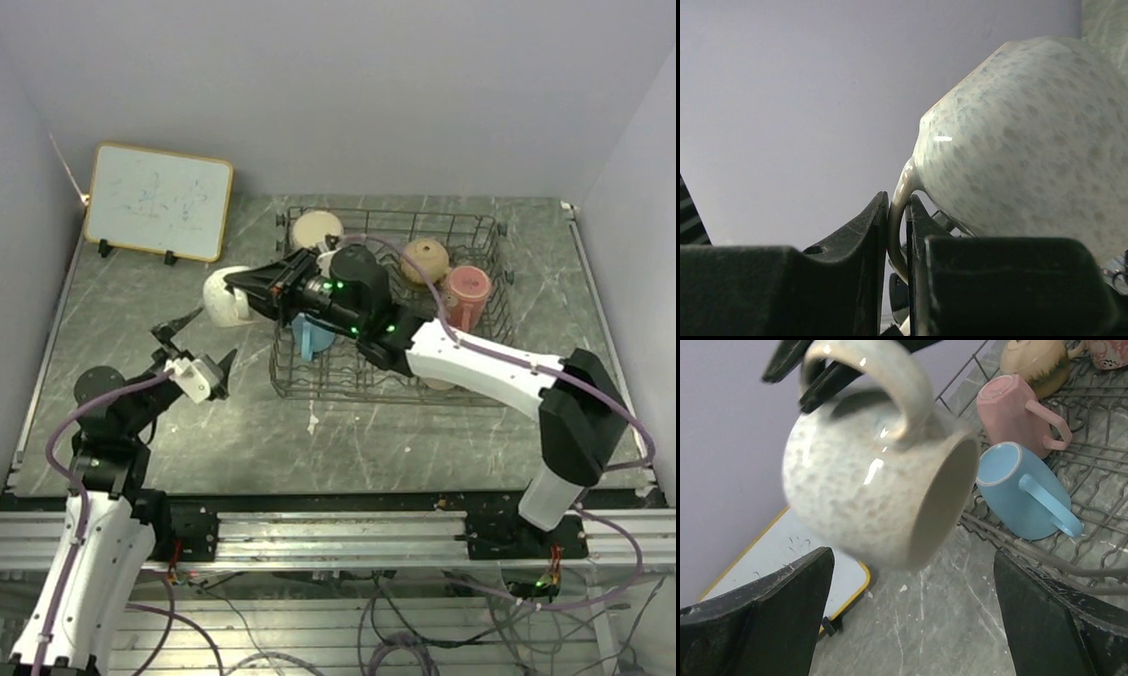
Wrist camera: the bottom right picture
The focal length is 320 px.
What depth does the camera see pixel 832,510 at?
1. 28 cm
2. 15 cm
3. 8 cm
2

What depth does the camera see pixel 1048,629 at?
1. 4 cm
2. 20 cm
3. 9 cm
3

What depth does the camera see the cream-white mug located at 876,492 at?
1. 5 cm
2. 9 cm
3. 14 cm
3

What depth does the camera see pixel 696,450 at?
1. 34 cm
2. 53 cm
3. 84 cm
2

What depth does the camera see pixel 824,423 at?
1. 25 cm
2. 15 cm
2

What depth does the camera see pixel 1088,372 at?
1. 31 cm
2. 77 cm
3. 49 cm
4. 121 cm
3

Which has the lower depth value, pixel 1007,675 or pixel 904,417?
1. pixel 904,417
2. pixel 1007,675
1

